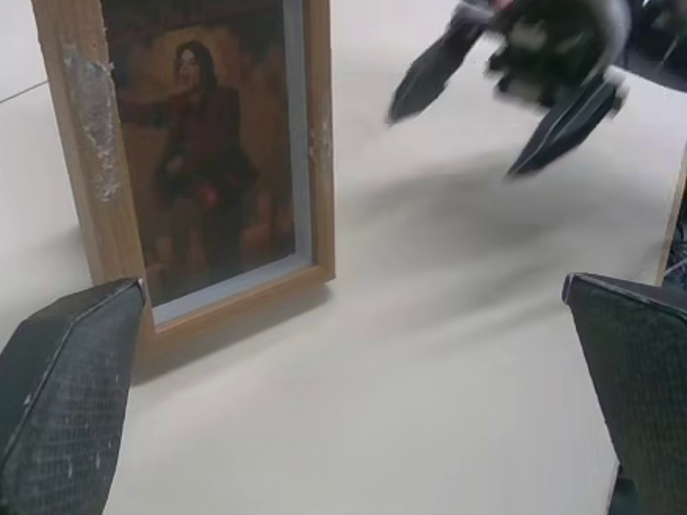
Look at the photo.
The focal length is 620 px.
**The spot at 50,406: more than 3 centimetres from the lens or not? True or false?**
true

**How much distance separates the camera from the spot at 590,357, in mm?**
about 97 millimetres

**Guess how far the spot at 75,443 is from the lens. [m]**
about 0.067 metres

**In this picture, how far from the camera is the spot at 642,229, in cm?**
about 40.5 centimetres

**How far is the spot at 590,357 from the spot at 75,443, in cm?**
about 7.4 centimetres

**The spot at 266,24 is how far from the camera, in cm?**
about 22.8 centimetres

